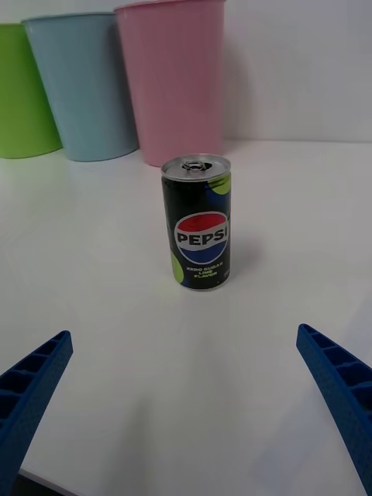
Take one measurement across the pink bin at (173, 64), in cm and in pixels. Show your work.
True span ~ 14.1 cm
Edges: (130, 88), (220, 71)
Span in the image = sqrt((220 - 130)**2 + (88 - 71)**2) = 92 px
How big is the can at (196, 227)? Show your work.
True span ~ 11.2 cm
Edges: (196, 154), (196, 289)
Span in the image = 289 - 154 = 135 px
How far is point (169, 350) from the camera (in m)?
0.217
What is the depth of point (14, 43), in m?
0.524
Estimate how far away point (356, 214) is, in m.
0.351
